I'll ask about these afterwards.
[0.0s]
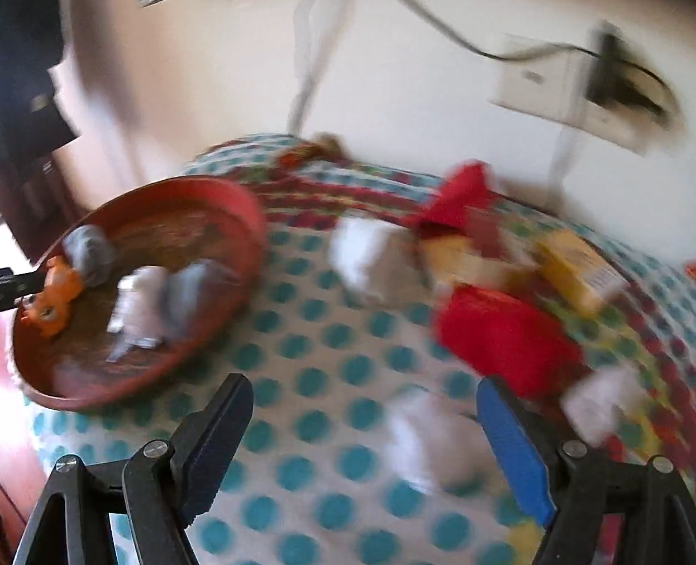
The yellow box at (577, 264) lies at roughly 253 millimeters from the camera.
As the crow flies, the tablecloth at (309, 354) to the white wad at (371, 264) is 80 millimeters.
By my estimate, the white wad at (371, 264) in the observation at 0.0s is 249 millimeters from the camera.
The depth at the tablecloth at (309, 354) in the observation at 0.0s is 249 millimeters.
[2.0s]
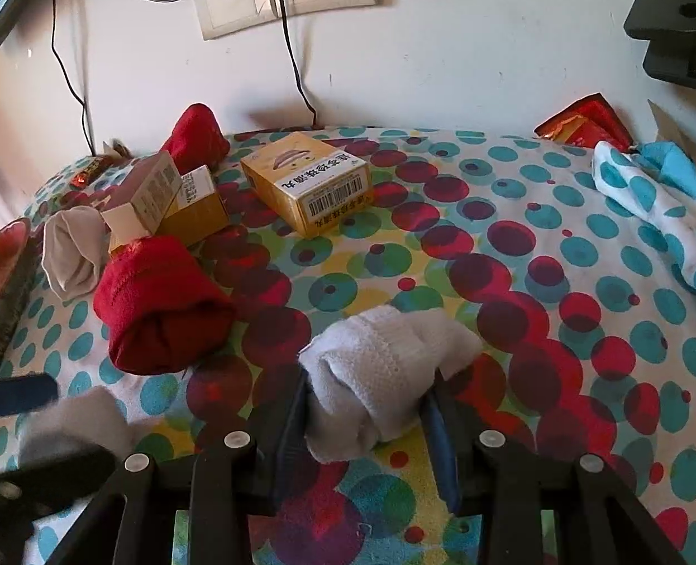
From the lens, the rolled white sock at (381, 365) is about 90 millimeters away.
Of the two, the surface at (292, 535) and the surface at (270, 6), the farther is the surface at (270, 6).
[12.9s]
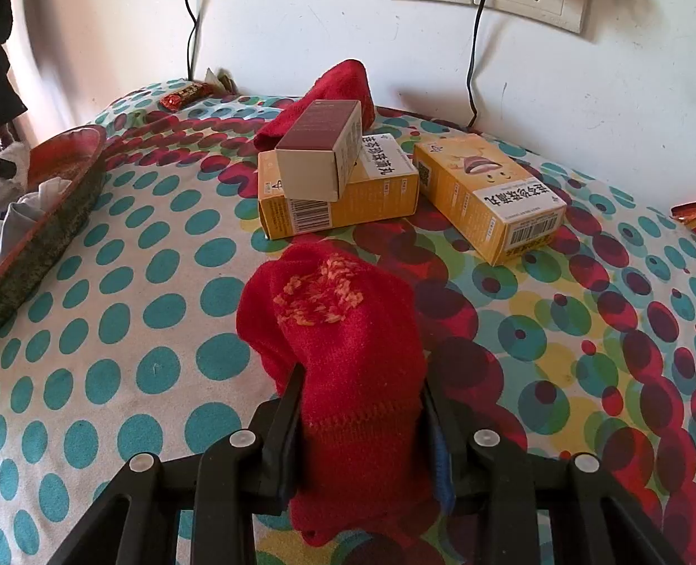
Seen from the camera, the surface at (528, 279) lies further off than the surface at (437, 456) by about 89 millimeters.
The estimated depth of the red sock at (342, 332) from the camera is 96 millimeters.
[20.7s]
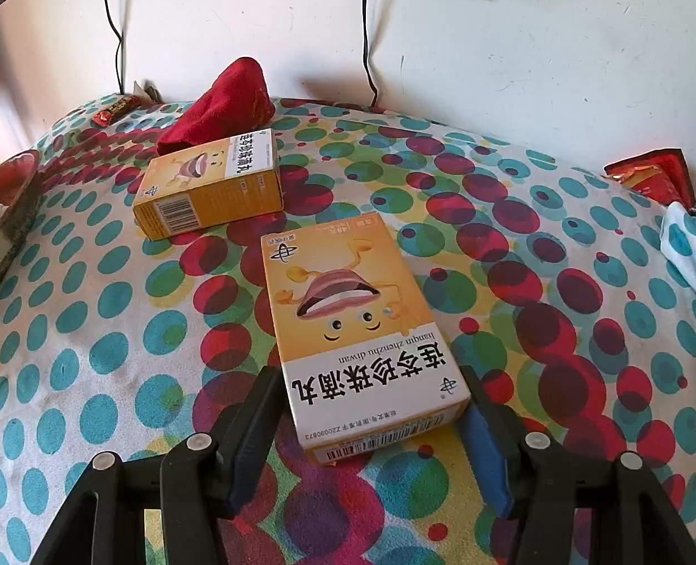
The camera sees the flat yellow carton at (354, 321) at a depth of 107 millimeters.
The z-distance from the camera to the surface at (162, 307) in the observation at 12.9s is 159 millimeters.
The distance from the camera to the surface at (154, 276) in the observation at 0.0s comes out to 254 millimeters.
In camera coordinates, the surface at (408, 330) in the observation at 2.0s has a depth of 98 millimeters.
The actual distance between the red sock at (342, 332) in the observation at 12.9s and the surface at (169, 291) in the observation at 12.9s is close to 117 millimeters.
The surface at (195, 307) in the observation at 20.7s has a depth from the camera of 151 millimeters.
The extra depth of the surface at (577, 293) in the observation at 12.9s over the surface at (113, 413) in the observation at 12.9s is 32 millimeters.
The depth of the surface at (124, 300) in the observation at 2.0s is 129 millimeters.
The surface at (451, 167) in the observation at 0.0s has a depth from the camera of 401 millimeters.
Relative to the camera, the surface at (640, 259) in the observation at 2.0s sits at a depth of 145 millimeters.
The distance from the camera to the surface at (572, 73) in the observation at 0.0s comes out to 237 millimeters.
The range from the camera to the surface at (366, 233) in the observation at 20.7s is 132 millimeters.
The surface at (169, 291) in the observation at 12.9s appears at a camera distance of 166 millimeters.
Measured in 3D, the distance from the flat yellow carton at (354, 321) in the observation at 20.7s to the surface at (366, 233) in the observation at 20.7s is 40 millimeters.
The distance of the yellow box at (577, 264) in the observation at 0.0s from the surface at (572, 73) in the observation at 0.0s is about 193 millimeters.
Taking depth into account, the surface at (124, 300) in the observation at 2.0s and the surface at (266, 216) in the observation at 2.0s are 115 millimeters apart.
